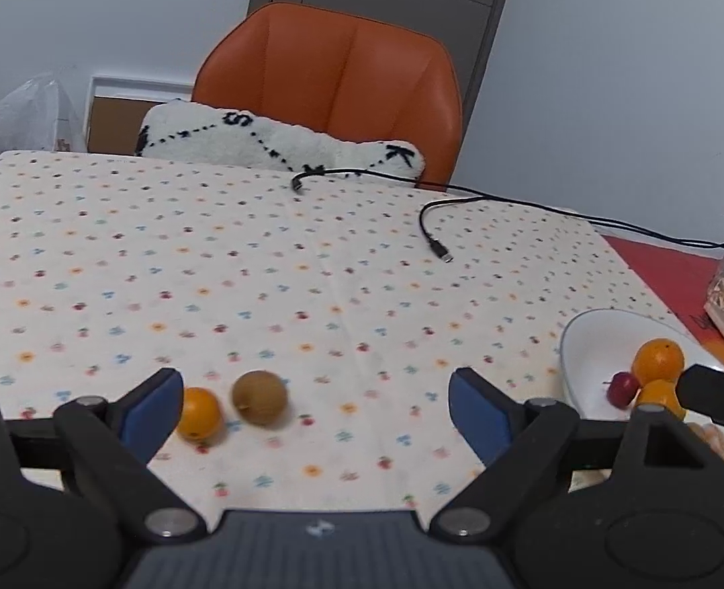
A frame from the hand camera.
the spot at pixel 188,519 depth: 6 centimetres
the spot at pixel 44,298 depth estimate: 26 centimetres
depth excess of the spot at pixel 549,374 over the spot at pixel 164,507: 27 centimetres
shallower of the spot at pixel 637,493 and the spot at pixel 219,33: The spot at pixel 637,493
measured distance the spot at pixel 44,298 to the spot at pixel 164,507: 26 centimetres
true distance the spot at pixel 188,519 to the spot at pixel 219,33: 166 centimetres
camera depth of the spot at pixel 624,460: 8 centimetres
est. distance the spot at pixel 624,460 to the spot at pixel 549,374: 27 centimetres
